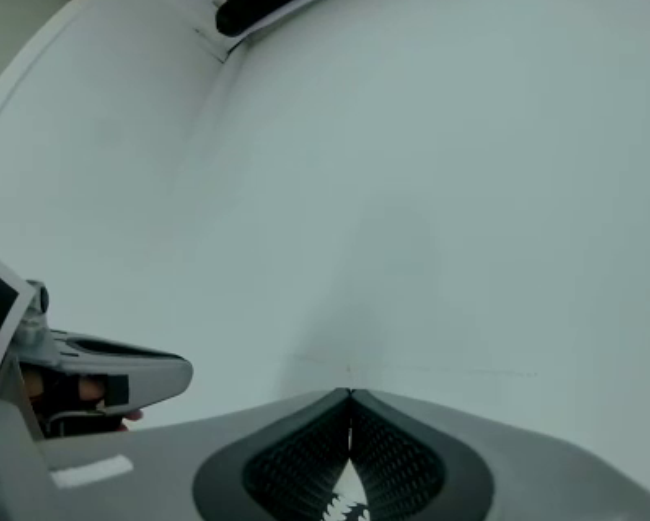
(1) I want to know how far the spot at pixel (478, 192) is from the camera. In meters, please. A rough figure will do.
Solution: 0.39 meters.
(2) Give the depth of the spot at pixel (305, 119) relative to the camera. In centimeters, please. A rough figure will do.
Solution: 74 centimeters.
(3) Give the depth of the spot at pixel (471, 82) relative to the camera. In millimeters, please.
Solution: 442 millimeters.
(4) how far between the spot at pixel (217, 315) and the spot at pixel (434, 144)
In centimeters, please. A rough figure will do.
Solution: 73 centimeters.
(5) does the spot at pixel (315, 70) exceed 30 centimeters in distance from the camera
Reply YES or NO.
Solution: YES.
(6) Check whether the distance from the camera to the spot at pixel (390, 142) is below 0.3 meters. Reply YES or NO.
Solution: NO.
